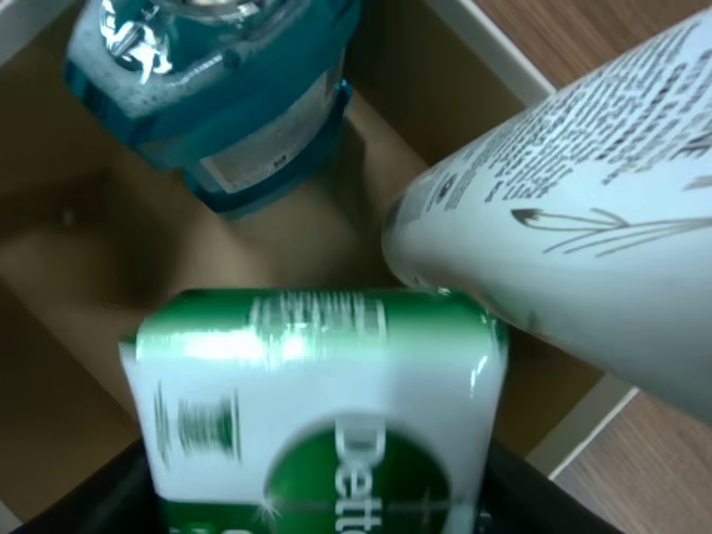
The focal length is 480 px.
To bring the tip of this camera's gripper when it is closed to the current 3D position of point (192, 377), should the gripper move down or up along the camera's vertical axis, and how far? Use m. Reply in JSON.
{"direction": "up", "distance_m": 0.019}

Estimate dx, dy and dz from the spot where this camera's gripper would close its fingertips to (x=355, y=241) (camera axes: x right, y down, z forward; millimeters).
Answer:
(5, -47, 132)

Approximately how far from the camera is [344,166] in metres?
0.228

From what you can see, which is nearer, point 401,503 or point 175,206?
point 401,503

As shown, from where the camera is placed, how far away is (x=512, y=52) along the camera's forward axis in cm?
13.2

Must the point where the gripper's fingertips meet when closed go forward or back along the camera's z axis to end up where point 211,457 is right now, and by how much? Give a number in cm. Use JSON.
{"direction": "back", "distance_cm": 2.8}

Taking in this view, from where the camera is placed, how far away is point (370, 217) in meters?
0.228

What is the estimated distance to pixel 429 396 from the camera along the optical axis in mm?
67

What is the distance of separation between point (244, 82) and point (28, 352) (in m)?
0.155

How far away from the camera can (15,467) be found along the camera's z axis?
137 millimetres

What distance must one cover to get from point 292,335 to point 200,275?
16.6 centimetres

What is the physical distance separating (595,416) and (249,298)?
0.360 feet

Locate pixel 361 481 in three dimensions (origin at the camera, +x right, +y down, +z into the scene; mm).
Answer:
(1, 30, 68)

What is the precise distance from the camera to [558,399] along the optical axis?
0.147 meters

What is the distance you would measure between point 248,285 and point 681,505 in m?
0.234

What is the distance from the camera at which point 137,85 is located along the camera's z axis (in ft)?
0.340

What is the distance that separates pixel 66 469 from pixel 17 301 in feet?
0.308

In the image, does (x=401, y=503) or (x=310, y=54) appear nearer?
(x=401, y=503)

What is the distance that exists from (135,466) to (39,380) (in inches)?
5.63

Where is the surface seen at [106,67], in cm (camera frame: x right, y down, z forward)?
(-5.5, -4.4, 10.3)

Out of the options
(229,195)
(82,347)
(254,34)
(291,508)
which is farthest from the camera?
(82,347)

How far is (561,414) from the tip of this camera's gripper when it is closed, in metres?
0.080

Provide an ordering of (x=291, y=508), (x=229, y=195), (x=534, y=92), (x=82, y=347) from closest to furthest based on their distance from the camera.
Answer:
1. (x=291, y=508)
2. (x=534, y=92)
3. (x=229, y=195)
4. (x=82, y=347)

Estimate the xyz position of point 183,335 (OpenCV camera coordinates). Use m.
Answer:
(-0.024, 0.009, 0.065)

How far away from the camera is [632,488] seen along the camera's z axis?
0.782 ft

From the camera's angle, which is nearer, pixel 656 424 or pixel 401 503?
pixel 401 503

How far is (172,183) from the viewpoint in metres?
0.219
